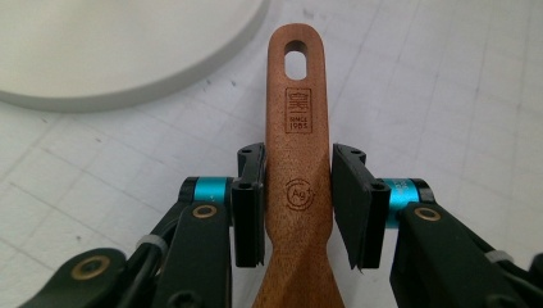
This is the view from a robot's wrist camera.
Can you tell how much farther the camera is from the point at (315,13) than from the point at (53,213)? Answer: About 5.9 cm
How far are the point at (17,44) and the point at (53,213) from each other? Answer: About 9.6 cm
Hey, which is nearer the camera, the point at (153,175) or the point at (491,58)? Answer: The point at (153,175)
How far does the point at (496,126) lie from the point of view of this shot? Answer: About 15.3 cm
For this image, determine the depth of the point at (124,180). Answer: About 13.2 cm
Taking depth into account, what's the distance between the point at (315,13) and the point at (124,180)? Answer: About 15.3 cm
